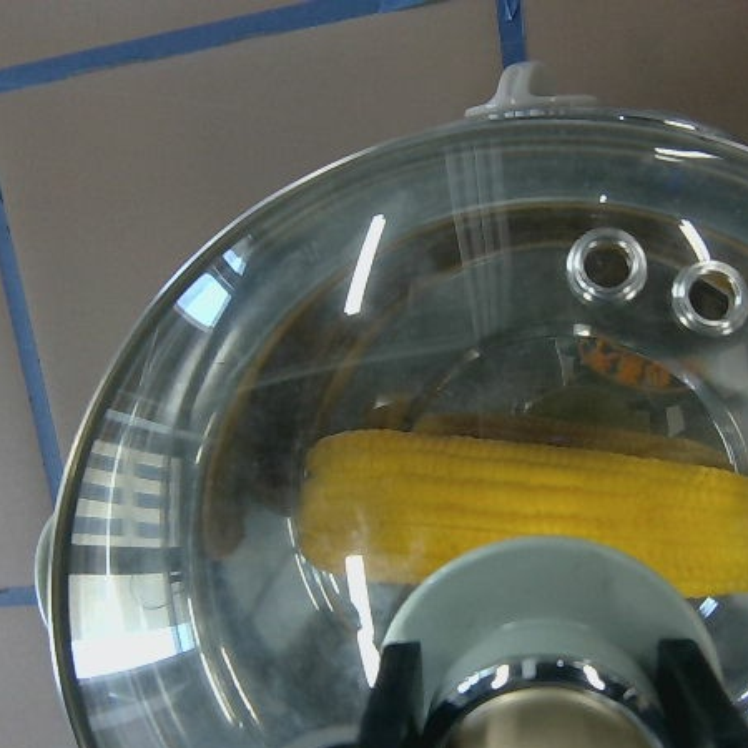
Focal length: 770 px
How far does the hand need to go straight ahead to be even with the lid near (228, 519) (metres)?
0.070 meters
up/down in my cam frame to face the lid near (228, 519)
up
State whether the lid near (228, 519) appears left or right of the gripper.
left
